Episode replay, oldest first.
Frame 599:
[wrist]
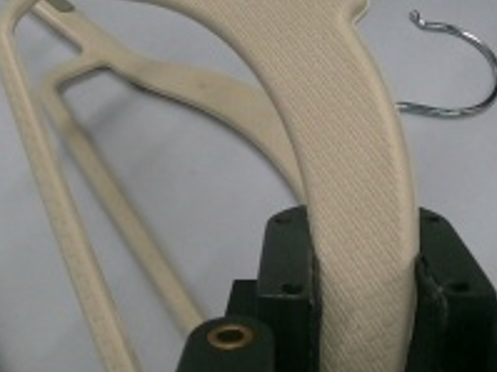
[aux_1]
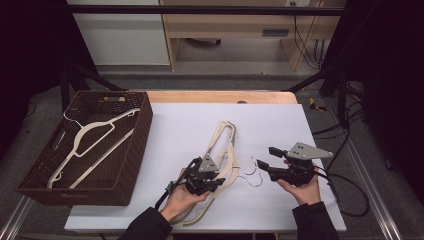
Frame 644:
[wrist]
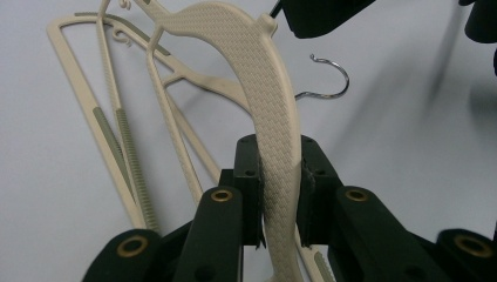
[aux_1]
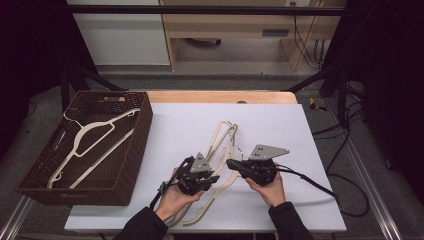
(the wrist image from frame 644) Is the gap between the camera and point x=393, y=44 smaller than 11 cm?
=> no
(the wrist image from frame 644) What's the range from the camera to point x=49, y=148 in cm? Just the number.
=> 18.0
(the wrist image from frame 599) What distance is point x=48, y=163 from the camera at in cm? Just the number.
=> 16.8
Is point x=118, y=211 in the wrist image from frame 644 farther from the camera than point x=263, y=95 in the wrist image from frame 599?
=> no
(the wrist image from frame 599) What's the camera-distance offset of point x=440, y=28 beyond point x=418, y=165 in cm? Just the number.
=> 3.4
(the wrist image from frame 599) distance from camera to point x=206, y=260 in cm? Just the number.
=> 16.0
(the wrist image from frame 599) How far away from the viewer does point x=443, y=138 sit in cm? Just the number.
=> 18.3
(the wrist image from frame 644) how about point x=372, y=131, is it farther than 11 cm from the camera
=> yes
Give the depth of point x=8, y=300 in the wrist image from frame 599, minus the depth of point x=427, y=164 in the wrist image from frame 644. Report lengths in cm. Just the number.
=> -3.0
